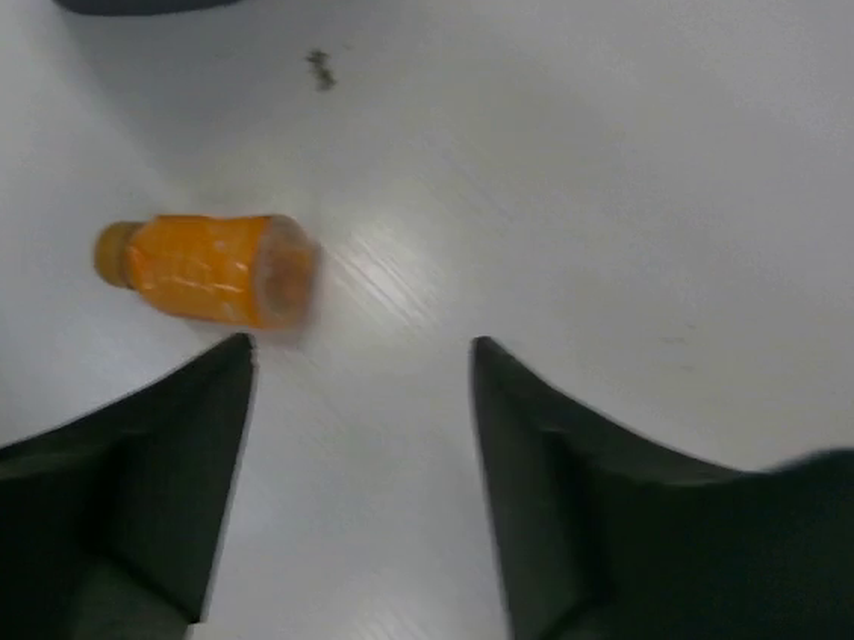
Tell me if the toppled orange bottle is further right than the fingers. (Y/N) N
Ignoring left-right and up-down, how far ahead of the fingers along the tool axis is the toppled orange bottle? ~11.0 cm
